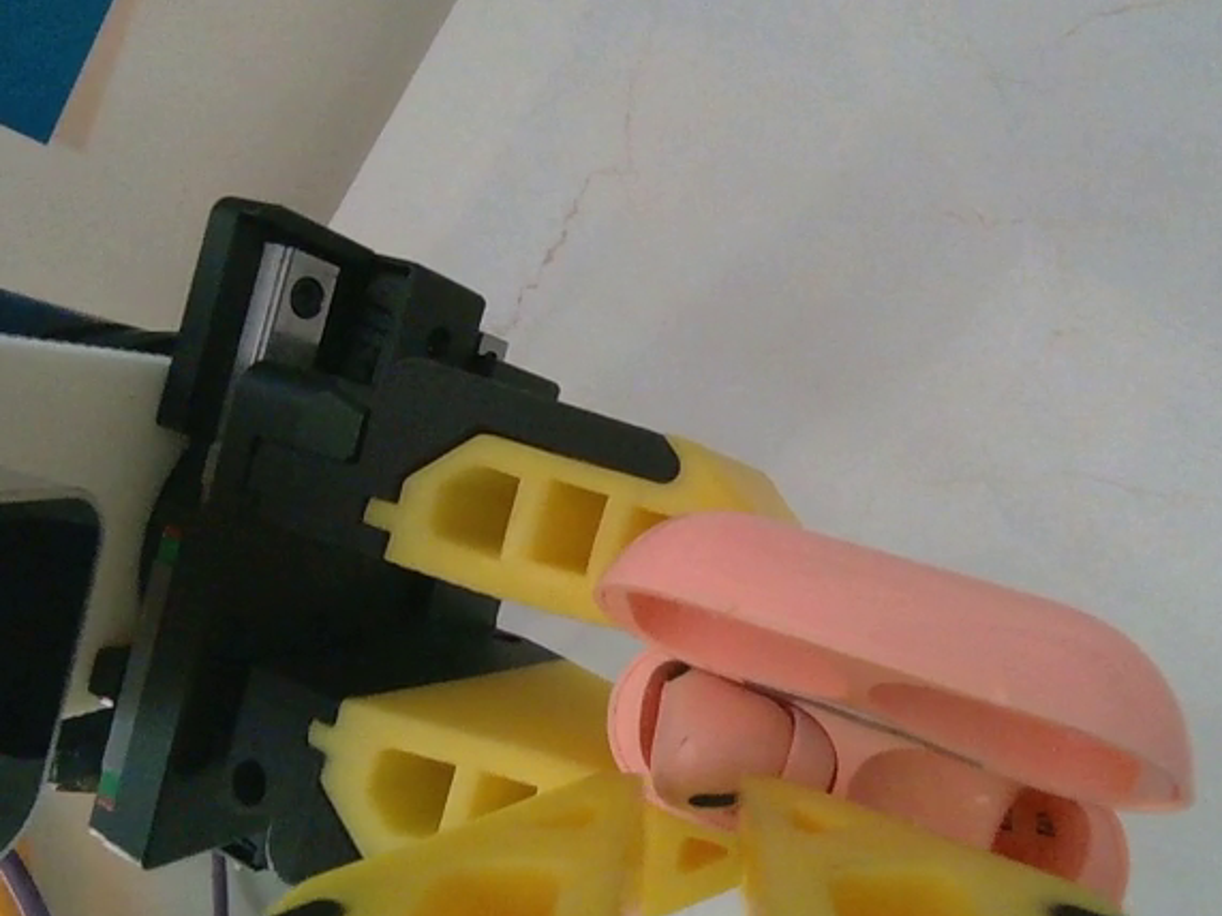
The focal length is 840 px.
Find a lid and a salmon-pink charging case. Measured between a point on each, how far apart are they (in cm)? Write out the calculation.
Lid: pixel (991, 673), depth ≈ 7.2 cm
Salmon-pink charging case: pixel (1019, 769), depth ≈ 8.2 cm
Offset across the image ≈ 1.3 cm
Depth offset = 8.2 − 7.2 = 1.0 cm
Total distance = √(offset across the image² + depth offset²) = √(1.3² + 1.0²) = 1.6 cm
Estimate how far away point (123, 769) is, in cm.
11.4
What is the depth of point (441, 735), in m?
0.106
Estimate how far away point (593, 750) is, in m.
0.109
